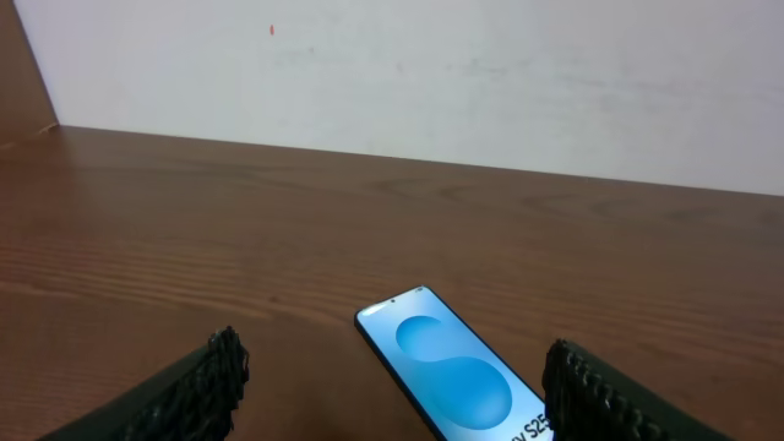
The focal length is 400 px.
[request] Tell me the end-effector-frame translation to the phone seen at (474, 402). (in cm)
[reply] Right: 5.3 centimeters, down: 14.9 centimeters, forward: 11.1 centimeters
